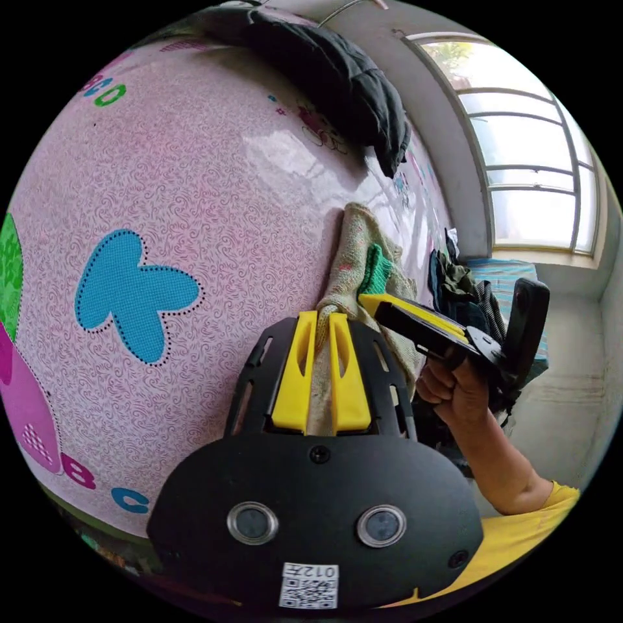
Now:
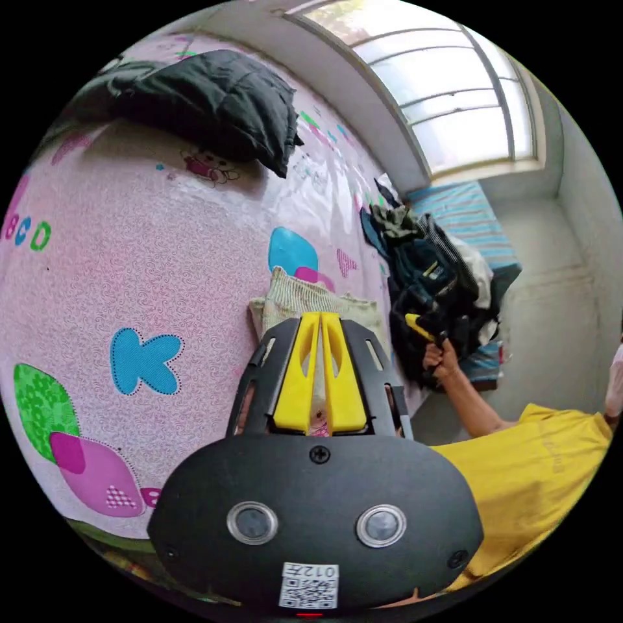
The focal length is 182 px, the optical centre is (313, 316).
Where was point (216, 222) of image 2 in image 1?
[311, 178]
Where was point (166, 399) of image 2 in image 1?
[136, 366]
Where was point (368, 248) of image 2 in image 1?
[428, 292]
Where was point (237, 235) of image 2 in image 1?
[328, 205]
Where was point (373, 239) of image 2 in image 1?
[434, 285]
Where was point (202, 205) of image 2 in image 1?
[302, 153]
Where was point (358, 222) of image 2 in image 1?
[427, 262]
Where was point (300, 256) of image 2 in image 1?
hidden
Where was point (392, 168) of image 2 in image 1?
[460, 226]
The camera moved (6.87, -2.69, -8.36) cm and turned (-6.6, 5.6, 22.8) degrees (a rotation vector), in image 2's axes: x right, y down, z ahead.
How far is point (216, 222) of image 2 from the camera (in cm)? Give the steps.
Same point in image 1: (311, 178)
Lens distortion: too large to triangulate
Depth ~ 26.1 cm
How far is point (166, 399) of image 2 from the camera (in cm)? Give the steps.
Same point in image 1: (136, 366)
Lens distortion: too large to triangulate
Depth ~ 17.6 cm
